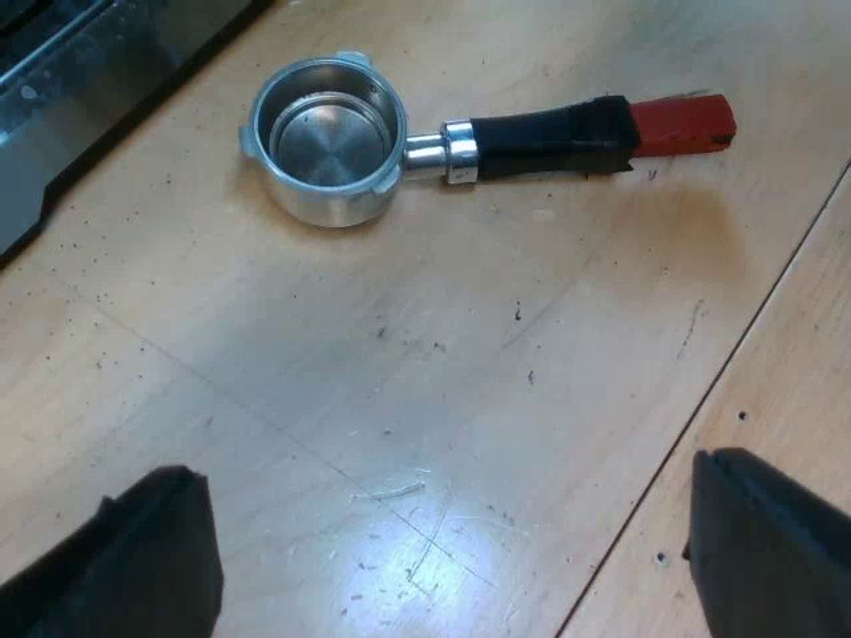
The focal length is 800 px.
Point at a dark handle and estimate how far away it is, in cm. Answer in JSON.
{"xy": [595, 136], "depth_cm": 33.7}
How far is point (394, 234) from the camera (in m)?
0.339
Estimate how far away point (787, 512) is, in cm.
9.4
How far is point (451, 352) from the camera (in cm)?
32.4
